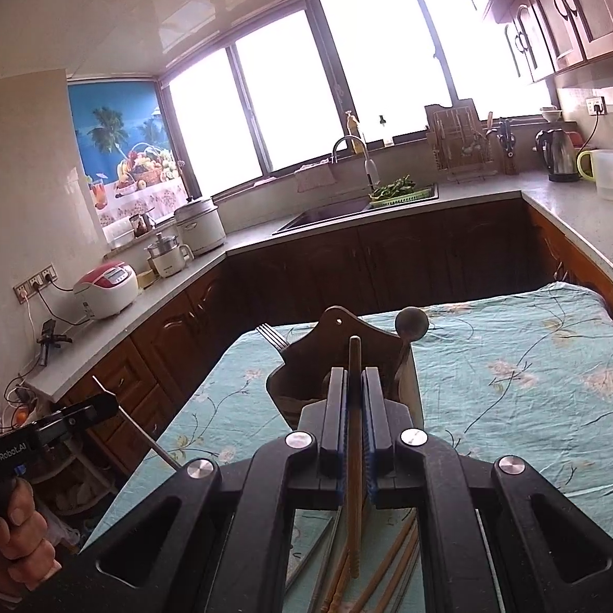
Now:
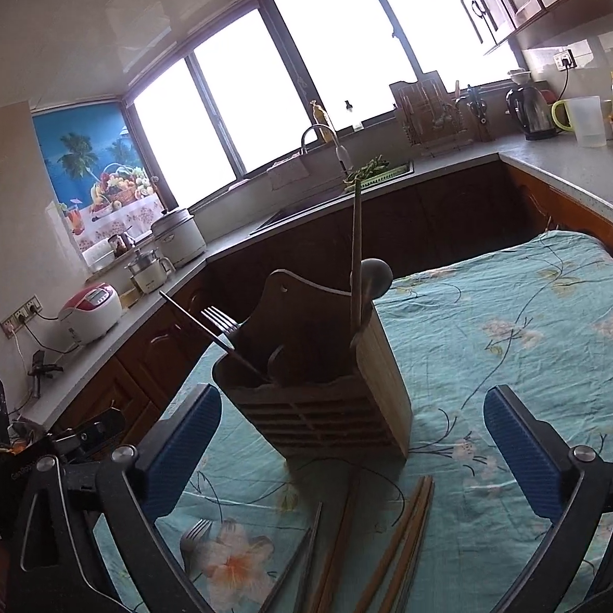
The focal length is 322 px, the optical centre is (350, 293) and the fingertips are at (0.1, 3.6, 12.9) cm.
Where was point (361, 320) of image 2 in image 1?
[402, 357]
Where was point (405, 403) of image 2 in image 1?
[421, 423]
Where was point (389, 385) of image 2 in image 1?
[414, 409]
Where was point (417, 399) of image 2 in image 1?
[428, 420]
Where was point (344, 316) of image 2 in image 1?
[391, 353]
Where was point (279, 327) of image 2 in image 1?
[331, 353]
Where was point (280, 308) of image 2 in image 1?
[334, 337]
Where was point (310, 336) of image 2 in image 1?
[358, 365]
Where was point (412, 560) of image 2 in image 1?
[416, 550]
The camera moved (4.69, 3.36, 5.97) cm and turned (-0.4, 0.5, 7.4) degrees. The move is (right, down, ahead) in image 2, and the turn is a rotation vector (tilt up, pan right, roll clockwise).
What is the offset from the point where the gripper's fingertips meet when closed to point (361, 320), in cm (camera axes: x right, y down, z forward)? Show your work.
Match in image 1: (402, 357)
Lens distortion: small
With the camera's turn undone = (402, 357) rotated by (0.4, -0.5, -7.4) degrees = (407, 348)
Disparity in x = 407 - 361 = 46 px
Pixels from centre = 407 - 350 = 57 px
Depth = (focal length × move right - pixels from centre × move ahead) / disparity = (322 × 4.69 - 57 × 5.97) / 46 = (1510.18 - 340.29) / 46 = 1169.89 / 46 = 25.4 cm
Right of the camera = (x - centre x) × depth / focal length = (361 - 350) × 25.4 / 322 = 0.9 cm
Down from the camera = (y - centre y) × depth / focal length = (320 - 293) × 25.4 / 322 = 2.1 cm
Offset = (right, down, depth) - fingertips = (0.9, 2.1, 25.4) - (0.1, 3.6, 12.9) = (0.8, -1.5, 12.5) cm
Between the fingers? no
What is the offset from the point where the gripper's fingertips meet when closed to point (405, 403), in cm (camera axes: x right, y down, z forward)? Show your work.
Match in image 1: (421, 423)
Lens distortion: too large to triangulate
Depth by eye ≈ 29.0 cm
Right of the camera ≈ 5.2 cm
Down from the camera ≈ 10.5 cm
Offset = (right, down, depth) - fingertips = (5.2, 10.5, 29.0) - (0.1, 3.6, 12.9) = (5.1, 6.9, 16.1) cm
Between the fingers? no
